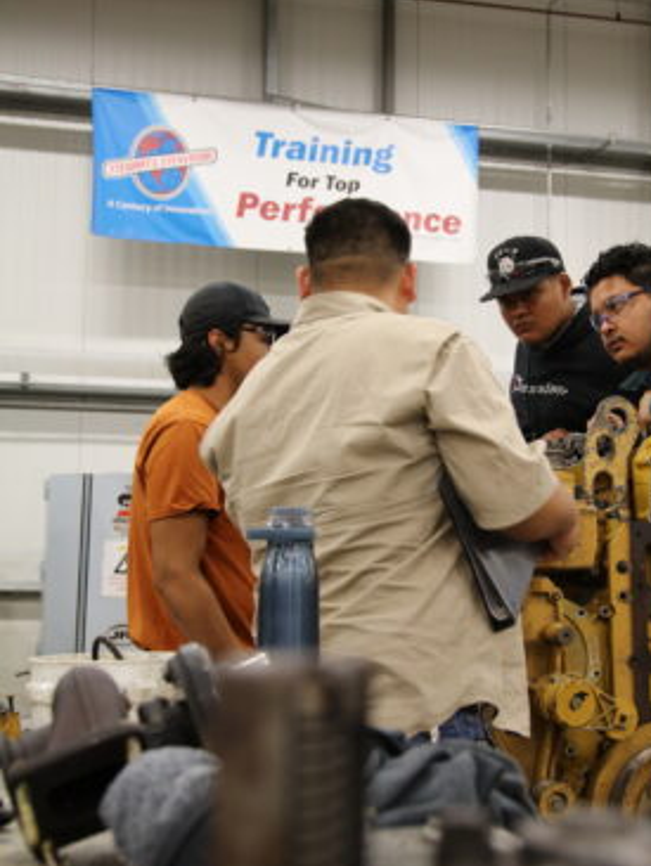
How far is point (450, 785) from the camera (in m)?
1.203
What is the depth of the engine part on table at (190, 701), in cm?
130.7
